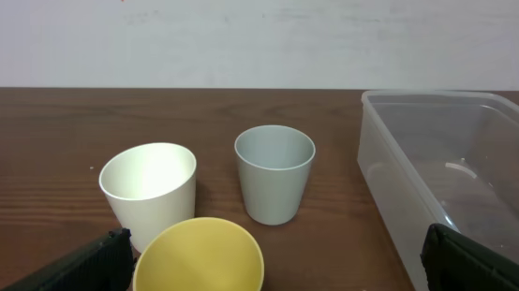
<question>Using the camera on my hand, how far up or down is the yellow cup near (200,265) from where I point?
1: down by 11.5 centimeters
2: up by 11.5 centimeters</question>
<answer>1</answer>
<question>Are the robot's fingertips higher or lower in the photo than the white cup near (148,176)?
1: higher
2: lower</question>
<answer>2</answer>
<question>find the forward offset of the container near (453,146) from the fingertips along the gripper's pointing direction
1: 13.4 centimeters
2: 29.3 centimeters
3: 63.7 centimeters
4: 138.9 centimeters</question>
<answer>2</answer>
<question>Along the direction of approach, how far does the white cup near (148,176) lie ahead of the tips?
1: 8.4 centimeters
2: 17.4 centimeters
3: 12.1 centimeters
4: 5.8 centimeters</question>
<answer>2</answer>
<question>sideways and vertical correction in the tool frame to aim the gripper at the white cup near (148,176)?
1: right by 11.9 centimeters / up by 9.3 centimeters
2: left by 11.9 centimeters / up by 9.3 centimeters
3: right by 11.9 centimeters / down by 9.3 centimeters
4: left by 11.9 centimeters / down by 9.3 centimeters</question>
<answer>4</answer>
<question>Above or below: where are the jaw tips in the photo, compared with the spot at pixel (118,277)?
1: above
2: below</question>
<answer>1</answer>
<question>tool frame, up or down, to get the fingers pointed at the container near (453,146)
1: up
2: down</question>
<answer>2</answer>
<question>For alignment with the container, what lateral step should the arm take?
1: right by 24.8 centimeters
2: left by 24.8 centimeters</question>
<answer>1</answer>
